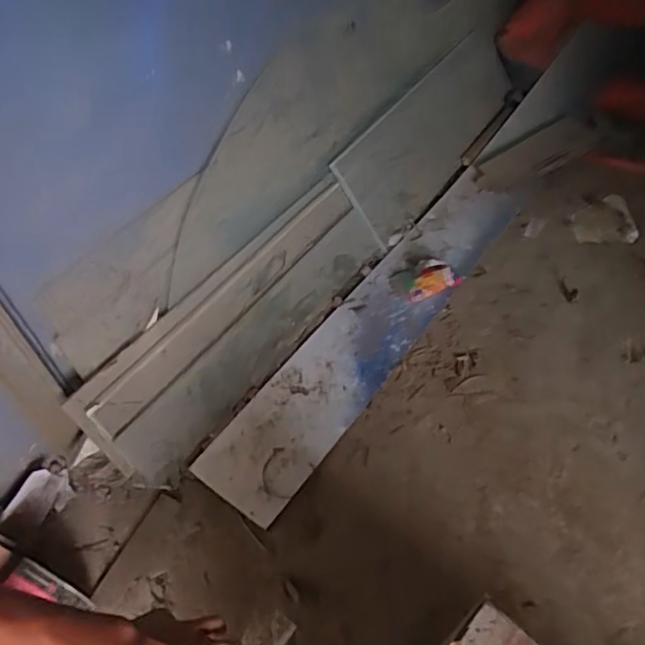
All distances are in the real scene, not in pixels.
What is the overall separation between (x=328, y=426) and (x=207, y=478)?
0.934 ft

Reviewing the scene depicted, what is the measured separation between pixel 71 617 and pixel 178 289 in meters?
0.872

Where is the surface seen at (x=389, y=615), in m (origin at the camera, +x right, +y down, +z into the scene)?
(0.121, 0.533, 1.022)

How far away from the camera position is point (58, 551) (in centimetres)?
110.7

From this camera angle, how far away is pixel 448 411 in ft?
4.180

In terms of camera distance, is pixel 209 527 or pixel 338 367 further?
pixel 338 367

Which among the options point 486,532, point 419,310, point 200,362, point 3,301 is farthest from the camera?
point 419,310

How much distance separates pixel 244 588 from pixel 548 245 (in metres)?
1.158

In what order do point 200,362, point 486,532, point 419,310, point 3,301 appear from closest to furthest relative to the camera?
point 3,301 → point 486,532 → point 200,362 → point 419,310

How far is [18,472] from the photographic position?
1135 mm

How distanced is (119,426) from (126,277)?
0.993ft

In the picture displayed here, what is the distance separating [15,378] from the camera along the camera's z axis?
3.340 feet

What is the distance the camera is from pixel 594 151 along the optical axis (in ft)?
5.966

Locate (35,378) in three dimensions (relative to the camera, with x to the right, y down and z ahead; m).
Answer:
(-0.532, 0.104, 1.044)

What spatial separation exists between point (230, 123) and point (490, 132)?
109.8cm

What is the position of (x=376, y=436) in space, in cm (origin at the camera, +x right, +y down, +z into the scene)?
(11.9, 25.1, 123.9)

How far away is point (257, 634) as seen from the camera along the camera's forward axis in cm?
98.9

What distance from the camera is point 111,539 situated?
112.2 cm

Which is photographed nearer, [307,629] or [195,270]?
[307,629]

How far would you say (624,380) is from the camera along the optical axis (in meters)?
1.298

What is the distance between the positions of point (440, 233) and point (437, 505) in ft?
2.676

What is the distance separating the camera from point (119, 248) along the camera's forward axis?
45.50 inches

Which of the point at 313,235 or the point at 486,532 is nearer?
the point at 486,532
